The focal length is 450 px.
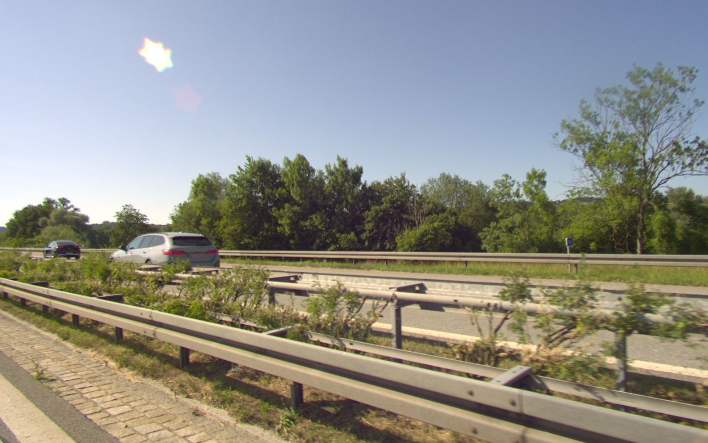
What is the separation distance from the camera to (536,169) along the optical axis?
36807mm

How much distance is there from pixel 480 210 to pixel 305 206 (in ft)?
67.5

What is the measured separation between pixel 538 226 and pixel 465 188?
23621mm

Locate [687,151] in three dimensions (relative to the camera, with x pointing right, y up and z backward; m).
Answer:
(24.27, 4.92, -32.11)

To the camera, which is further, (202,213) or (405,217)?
(202,213)

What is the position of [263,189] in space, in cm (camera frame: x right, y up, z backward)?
(-1110, 377, -5549)

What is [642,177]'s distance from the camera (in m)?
33.2

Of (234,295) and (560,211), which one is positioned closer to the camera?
(234,295)

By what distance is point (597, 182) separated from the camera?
33.9 metres

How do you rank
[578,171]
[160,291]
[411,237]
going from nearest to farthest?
[160,291]
[578,171]
[411,237]

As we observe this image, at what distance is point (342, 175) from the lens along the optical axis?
51783 mm

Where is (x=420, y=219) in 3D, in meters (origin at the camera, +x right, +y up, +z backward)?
(7.76, 0.18, -51.98)

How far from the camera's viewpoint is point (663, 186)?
3547cm

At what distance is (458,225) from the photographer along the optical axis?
51607 mm

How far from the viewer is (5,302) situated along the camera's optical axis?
11.4 meters

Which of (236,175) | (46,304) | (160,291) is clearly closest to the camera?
(46,304)

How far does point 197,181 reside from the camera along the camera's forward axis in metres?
59.9

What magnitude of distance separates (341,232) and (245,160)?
16638mm

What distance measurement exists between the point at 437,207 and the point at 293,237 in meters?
17.6

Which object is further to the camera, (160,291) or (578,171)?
(578,171)

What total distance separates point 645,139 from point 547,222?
29.2 ft

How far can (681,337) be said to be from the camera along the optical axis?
8.51 ft

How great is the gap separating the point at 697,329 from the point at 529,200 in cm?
3620
